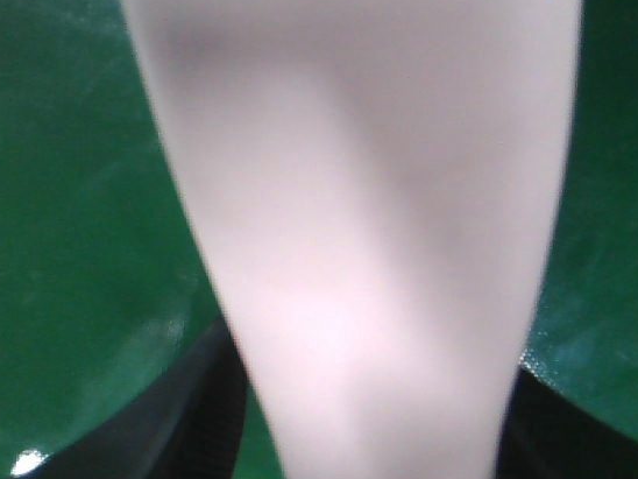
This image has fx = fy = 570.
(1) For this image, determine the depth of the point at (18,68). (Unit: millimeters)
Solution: 120 mm
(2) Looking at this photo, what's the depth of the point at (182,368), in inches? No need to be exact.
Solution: 4 in
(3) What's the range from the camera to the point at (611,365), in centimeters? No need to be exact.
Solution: 13 cm
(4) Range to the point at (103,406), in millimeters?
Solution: 165 mm
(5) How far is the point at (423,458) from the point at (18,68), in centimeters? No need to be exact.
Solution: 11 cm
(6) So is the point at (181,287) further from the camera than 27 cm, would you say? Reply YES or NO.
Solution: NO
